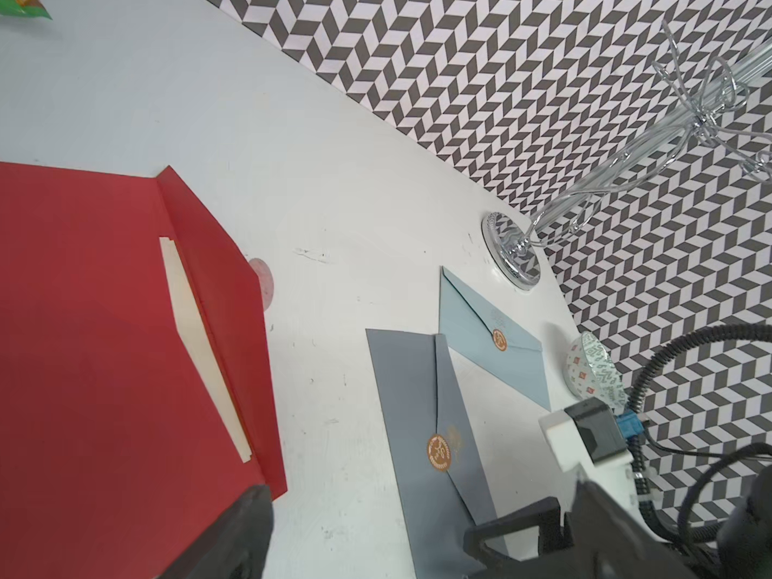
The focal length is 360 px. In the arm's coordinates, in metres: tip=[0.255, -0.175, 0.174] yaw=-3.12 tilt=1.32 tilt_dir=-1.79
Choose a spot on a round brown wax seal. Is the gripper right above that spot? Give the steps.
Round brown wax seal: at (440, 458)
Where the gripper would land: (190, 567)
Error right in the picture ≈ 0.185 m
Error up in the picture ≈ 0.091 m
Picture right, in the arm's axes = (cos(yaw), sin(yaw)) = (cos(-3.12), sin(-3.12)) = (-1.000, -0.022)
Picture up, in the arm's axes = (-sin(yaw), cos(yaw)) = (0.022, -1.000)
Move = error right * picture right + error up * picture up = 0.185 * (-1.000, -0.022) + 0.091 * (0.022, -1.000) = (-0.183, -0.095) m
Target = tip + move = (0.255, -0.175) + (-0.183, -0.095) = (0.072, -0.270) m
Length of the move = sqrt((-0.183)^2 + (-0.095)^2) = 0.206 m
Lined up (within 0.02 m)? 0.206 >= 0.02, so no
